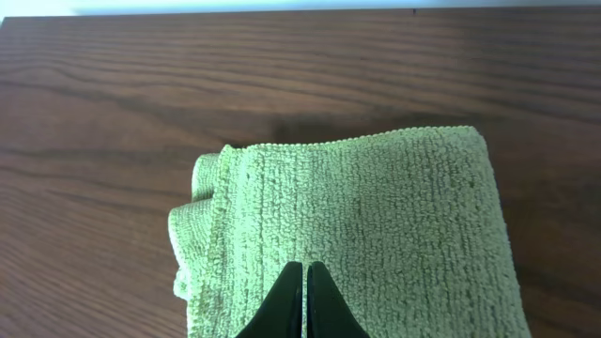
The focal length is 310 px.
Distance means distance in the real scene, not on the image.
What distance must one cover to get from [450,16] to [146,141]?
0.725 ft

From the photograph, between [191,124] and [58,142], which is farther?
[58,142]

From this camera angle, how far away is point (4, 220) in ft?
0.860

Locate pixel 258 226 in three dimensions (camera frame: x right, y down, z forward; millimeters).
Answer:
(-19, 24, 130)

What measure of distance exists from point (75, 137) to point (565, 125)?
338mm

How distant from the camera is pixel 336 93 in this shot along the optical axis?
0.187 m

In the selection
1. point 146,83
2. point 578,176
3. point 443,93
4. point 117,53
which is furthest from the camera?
point 117,53

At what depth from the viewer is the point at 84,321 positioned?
21.1 cm

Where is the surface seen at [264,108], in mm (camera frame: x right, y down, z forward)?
(-25, -40, 202)

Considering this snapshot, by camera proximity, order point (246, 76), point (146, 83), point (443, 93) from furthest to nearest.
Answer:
point (146, 83) → point (246, 76) → point (443, 93)

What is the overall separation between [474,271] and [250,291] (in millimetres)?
87

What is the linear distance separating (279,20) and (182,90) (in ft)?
0.289

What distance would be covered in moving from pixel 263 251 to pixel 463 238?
78 millimetres

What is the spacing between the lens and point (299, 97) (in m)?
0.195

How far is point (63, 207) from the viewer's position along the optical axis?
9.56 inches

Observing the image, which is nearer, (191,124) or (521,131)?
(521,131)

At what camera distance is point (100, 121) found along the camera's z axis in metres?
0.251

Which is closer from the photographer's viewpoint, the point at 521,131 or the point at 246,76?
the point at 521,131

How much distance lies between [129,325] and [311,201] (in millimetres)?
164

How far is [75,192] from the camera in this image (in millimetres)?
242

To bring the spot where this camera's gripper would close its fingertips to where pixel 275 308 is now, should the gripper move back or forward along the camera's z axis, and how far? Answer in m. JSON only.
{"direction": "back", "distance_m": 0.031}

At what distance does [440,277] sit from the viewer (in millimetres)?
109

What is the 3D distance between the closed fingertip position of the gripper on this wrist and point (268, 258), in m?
0.036

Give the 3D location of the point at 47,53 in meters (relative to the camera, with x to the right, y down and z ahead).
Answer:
(-0.252, -0.114, 0.298)

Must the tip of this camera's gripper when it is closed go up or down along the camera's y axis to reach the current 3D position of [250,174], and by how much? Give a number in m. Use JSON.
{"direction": "up", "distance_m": 0.032}

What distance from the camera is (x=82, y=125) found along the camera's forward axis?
0.843 ft

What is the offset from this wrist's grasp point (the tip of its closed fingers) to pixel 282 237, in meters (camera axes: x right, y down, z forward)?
(-0.008, -0.005, 0.032)
